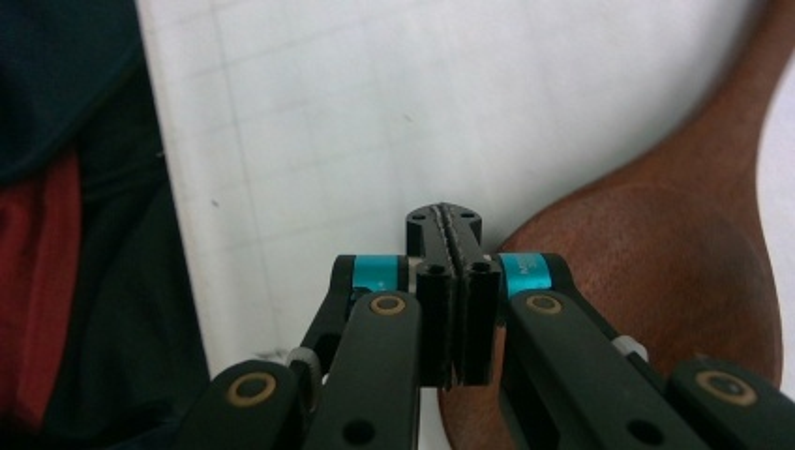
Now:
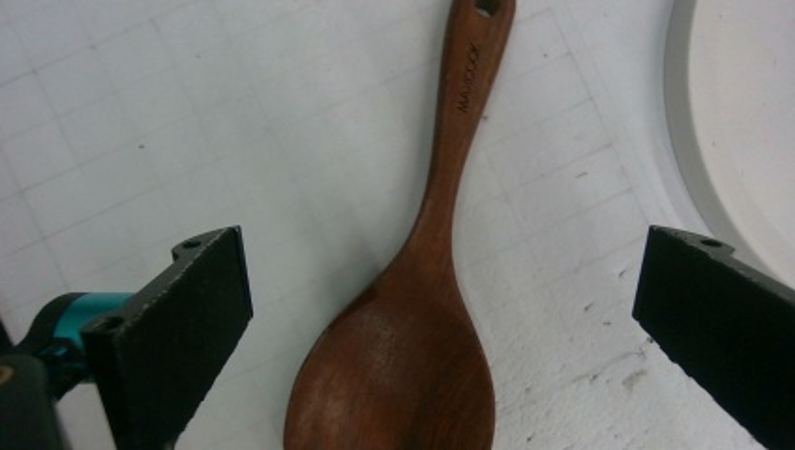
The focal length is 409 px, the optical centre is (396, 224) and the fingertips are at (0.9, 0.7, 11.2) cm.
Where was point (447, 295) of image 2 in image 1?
[737, 208]
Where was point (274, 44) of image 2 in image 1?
out of view
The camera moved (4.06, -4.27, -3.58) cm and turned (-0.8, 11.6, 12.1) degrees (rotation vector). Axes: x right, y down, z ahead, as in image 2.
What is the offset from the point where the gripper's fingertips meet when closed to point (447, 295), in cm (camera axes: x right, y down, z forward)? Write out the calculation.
In image 1: (737, 208)
Lens distortion: small
Corrected for the turn = (737, 208) rotated by (0.8, -11.6, -12.1) degrees = (607, 150)
Disparity in x = 607 - 447 = 160 px
Pixels from centre = 607 - 396 = 211 px
Depth = (focal length * move right - pixels from centre * move ahead) / disparity = (409 * 4.06 - 211 * (-3.58)) / 160 = (1660.54 - (-755.38)) / 160 = 2415.92 / 160 = 15.1 cm
Right of the camera = (x - centre x) * depth / focal length = (447 - 396) * 15.1 / 409 = 1.9 cm
Down from the camera = (y - centre y) * depth / focal length = (295 - 224) * 15.1 / 409 = 2.6 cm
Offset = (right, down, depth) - fingertips = (1.9, 2.6, 15.1) - (0.9, 0.7, 11.2) = (1.0, 1.9, 3.9) cm
Would closing now pinch that exact spot? no
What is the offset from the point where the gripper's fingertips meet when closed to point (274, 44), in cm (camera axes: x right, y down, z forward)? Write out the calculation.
In image 1: out of view, so can't triangulate
Estimated depth ~ 15.0 cm
Right of the camera = (x - centre x) * depth / focal length = (274 - 396) * 15.0 / 409 = -4.5 cm
Down from the camera = (y - centre y) * depth / focal length = (44 - 224) * 15.0 / 409 = -6.6 cm
Offset = (right, down, depth) - fingertips = (-4.5, -6.6, 15.0) - (0.9, 0.7, 11.2) = (-5.4, -7.3, 3.8) cm
Would closing now pinch that exact spot? no
